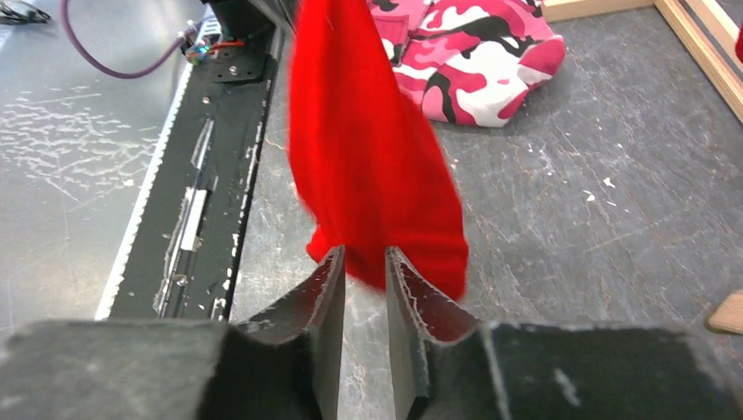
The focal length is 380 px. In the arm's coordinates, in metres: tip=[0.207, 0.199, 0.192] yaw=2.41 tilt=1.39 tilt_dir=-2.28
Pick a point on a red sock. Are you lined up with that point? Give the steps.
Red sock: pixel (375, 185)
Where the gripper would land if it went straight down: (367, 258)
Gap right in the picture ≈ 0.005 m
Gap up in the picture ≈ 0.021 m
Picture right, in the arm's axes = (cos(yaw), sin(yaw)) = (cos(2.41), sin(2.41)) = (-0.744, 0.668)
Picture up, in the arm's axes = (-sin(yaw), cos(yaw)) = (-0.668, -0.744)
Move = gap right · picture right + gap up · picture up = 0.005 · (-0.744, 0.668) + 0.021 · (-0.668, -0.744) = (-0.018, -0.012) m
Target = tip + move = (0.207, 0.199) + (-0.018, -0.012) = (0.189, 0.187) m
Distance to move = √((-0.018)² + (-0.012)²) = 0.022 m
Lined up (within 0.02 m)? 0.022 ≥ 0.02, so no
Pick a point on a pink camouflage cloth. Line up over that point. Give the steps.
Pink camouflage cloth: pixel (476, 50)
Where the gripper would land if it went straight down: (367, 258)
Gap right in the picture ≈ 0.101 m
Gap up in the picture ≈ 0.291 m
Picture right, in the arm's axes = (cos(yaw), sin(yaw)) = (cos(2.41), sin(2.41)) = (-0.744, 0.668)
Picture up, in the arm's axes = (-sin(yaw), cos(yaw)) = (-0.668, -0.744)
Move = gap right · picture right + gap up · picture up = 0.101 · (-0.744, 0.668) + 0.291 · (-0.668, -0.744) = (-0.270, -0.149) m
Target = tip + move = (0.207, 0.199) + (-0.270, -0.149) = (-0.063, 0.050) m
Distance to move = √((-0.270)² + (-0.149)²) = 0.308 m
Already lined up (within 0.02 m)? 0.308 ≥ 0.02, so no
